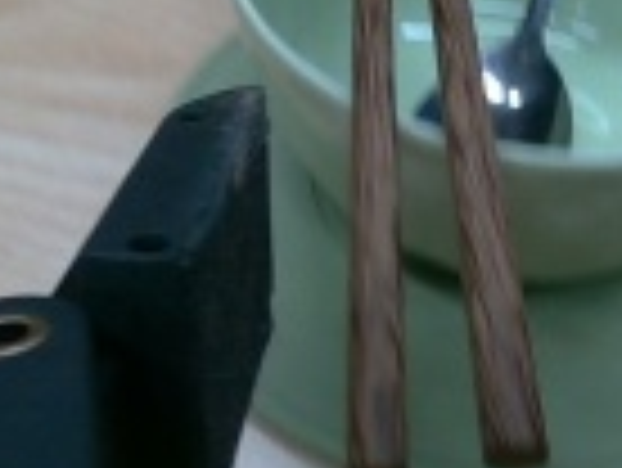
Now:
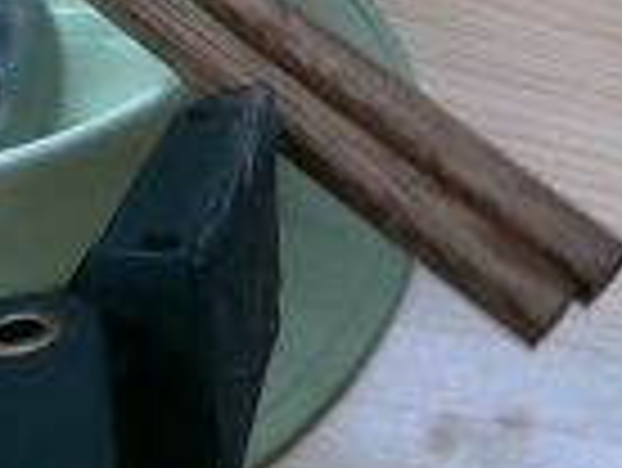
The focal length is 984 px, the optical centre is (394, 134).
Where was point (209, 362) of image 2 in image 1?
on the gripper
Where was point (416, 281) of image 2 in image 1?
out of view
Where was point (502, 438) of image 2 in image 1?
out of view
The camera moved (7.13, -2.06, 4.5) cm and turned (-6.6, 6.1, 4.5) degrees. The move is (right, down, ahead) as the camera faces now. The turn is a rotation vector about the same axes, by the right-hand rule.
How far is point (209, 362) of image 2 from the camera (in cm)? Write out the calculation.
Match in image 1: it moves with the camera, so can't triangulate
Estimated depth ≈ 7.4 cm
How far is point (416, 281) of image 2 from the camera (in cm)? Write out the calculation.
Match in image 1: out of view, so can't triangulate
Estimated depth ≈ 18.0 cm
